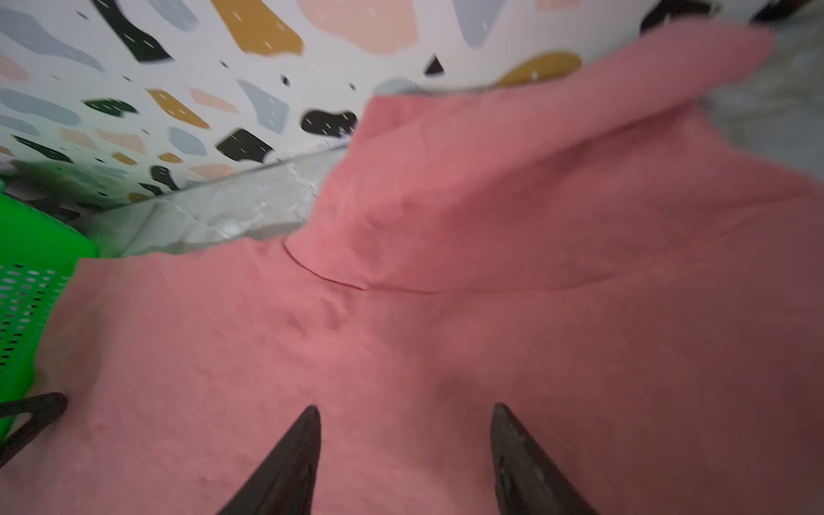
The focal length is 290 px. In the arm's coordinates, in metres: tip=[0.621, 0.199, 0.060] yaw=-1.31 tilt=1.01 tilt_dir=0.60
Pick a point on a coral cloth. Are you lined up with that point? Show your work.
Coral cloth: at (545, 252)
Where the gripper would land if lowered vertically: (433, 416)
Offset right in the image ~ 0.053 m
Offset up in the image ~ 0.054 m
Image right, in the arm's axes = (cos(yaw), sin(yaw)) = (cos(-1.31), sin(-1.31)) = (0.258, -0.966)
Image up, in the arm's axes = (-sin(yaw), cos(yaw)) = (0.966, 0.258)
Move = offset right * image right + offset up * image up = 0.053 * (0.258, -0.966) + 0.054 * (0.966, 0.258) = (0.066, -0.037) m
Goal = tip + move = (0.621, 0.199) + (0.066, -0.037) = (0.687, 0.162) m
Distance to move = sqrt(0.066**2 + (-0.037)**2) = 0.076 m
Lined up (within 0.02 m)? 0.076 >= 0.02, so no
